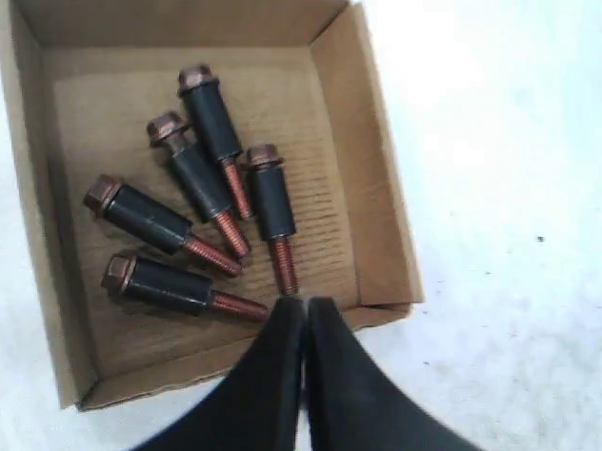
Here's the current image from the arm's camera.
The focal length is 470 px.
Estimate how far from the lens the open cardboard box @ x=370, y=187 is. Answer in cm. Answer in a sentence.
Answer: The distance between the lens and the open cardboard box @ x=370, y=187 is 28.1 cm.
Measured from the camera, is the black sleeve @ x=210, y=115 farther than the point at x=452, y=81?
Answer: no
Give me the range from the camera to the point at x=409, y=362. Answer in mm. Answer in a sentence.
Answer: In this image, the depth of the point at x=409, y=362 is roughly 306 mm.
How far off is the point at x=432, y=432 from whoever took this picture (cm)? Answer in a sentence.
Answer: The point at x=432, y=432 is at a depth of 6.6 cm.
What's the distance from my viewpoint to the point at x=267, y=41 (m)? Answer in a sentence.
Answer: The distance from the camera to the point at x=267, y=41 is 0.295 m.
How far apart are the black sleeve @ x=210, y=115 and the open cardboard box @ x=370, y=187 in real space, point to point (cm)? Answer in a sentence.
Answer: The vector from the black sleeve @ x=210, y=115 to the open cardboard box @ x=370, y=187 has a length of 10.2 cm.
